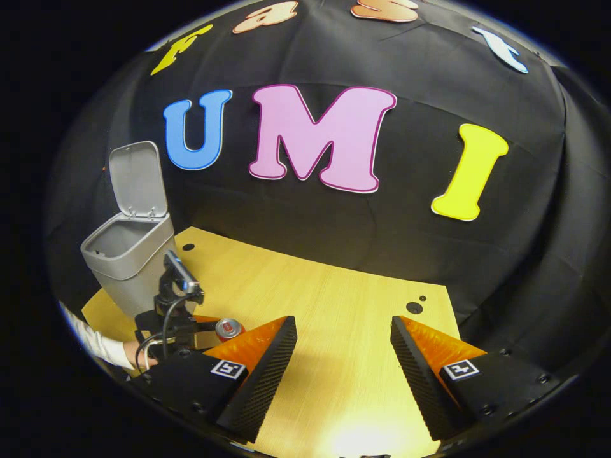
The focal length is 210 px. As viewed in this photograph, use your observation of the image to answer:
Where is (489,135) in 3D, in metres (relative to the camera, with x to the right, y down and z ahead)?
(0.413, -0.260, 0.278)

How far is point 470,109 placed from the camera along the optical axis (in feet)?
0.879

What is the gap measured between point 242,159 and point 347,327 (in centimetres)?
59.7

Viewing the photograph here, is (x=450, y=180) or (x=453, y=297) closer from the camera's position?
(x=450, y=180)

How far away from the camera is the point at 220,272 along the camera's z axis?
0.634 meters

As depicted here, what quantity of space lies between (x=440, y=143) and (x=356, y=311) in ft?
1.773

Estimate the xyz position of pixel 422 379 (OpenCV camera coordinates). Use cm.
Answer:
(5.0, 8.0, 5.7)

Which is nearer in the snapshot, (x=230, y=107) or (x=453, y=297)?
(x=230, y=107)

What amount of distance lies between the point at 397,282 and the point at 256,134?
2.271ft

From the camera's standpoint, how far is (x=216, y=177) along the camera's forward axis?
0.614m

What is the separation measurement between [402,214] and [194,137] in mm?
699

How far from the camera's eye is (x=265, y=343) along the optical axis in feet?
0.338

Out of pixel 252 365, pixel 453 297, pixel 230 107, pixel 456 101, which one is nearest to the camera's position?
pixel 252 365

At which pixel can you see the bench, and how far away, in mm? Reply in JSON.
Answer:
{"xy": [336, 298], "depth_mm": 562}

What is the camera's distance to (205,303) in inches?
19.69

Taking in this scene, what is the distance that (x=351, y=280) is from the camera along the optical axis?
0.642m

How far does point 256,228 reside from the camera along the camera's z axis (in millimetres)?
698

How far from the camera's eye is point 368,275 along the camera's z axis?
0.666 meters
